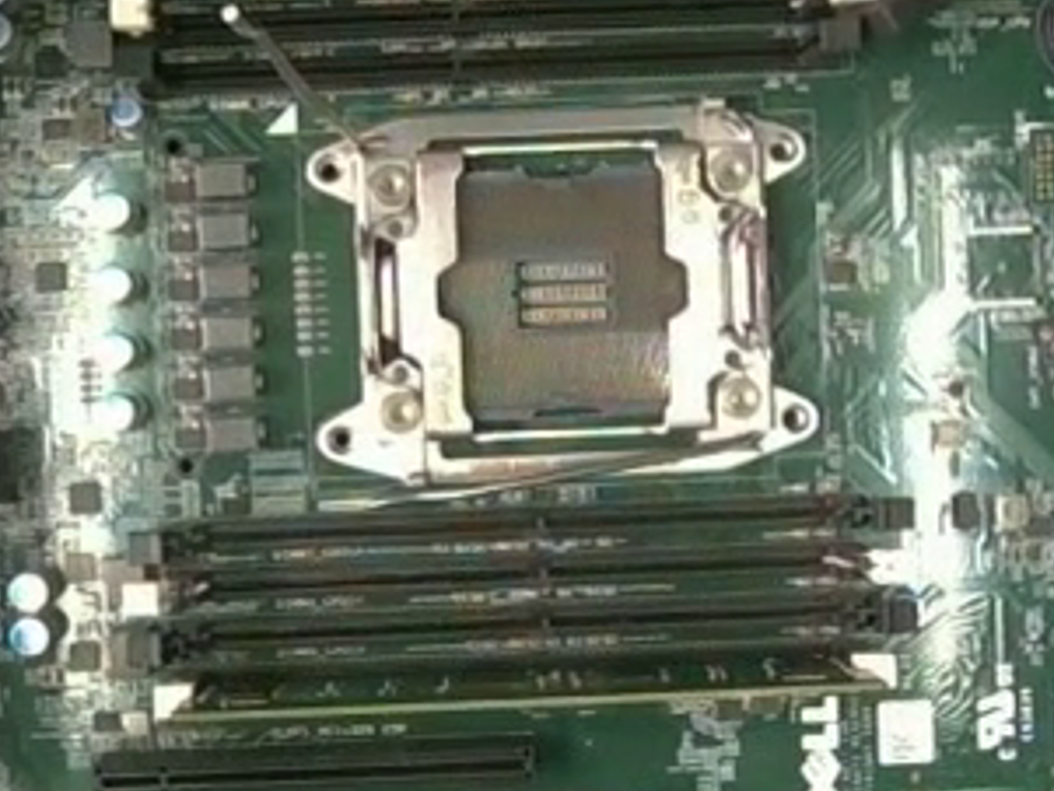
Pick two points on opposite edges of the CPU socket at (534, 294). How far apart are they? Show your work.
Real span ≈ 8.3 cm
Edges: (363, 301), (766, 285)
Span in the image = sqrt((766 - 363)^2 + (301 - 285)^2) = 403 px
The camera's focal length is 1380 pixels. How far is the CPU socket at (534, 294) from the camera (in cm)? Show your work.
Depth = focal length * real span / span in the image = 1380 * 8.3 / 403 = 28.4 cm
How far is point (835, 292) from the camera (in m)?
0.290
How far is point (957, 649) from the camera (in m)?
0.290
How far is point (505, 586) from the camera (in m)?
0.288
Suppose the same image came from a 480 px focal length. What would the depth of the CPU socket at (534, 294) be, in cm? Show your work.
Depth = focal length * real span / span in the image = 480 * 8.3 / 403 = 9.9 cm
